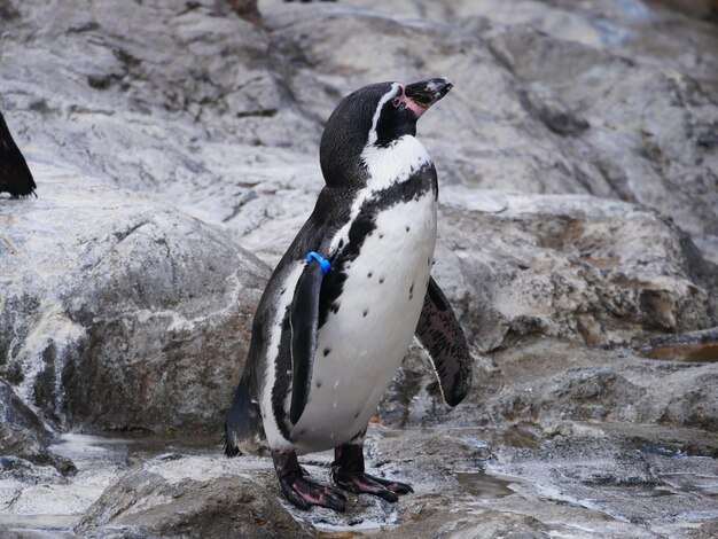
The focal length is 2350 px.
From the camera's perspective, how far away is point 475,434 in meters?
9.47

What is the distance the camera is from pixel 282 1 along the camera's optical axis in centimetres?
2255

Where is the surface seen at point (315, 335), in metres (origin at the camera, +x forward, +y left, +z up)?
(6.65, 0.12, -0.19)

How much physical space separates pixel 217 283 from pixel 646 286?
10.6ft

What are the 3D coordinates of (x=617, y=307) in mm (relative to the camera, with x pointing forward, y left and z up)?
(12437, -1366, -203)

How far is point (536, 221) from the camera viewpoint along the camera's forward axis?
44.9ft

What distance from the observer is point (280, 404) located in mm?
7117

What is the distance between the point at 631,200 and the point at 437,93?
10687mm

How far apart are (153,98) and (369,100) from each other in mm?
9378

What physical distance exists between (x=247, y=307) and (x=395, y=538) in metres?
3.87

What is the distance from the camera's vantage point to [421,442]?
339 inches

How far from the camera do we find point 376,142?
710cm

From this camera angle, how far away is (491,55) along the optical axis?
19453 mm

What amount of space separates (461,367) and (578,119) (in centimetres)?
1131

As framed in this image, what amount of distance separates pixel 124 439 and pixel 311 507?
269cm

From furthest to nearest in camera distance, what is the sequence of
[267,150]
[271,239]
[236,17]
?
1. [236,17]
2. [267,150]
3. [271,239]

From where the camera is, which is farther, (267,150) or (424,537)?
(267,150)

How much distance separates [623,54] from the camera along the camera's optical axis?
23812 millimetres

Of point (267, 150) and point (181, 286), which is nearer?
point (181, 286)

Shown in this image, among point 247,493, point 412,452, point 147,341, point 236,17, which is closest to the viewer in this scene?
point 247,493

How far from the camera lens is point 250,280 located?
34.7ft

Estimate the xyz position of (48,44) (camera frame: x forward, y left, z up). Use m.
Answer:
(16.31, 2.15, 1.56)

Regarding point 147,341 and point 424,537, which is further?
point 147,341
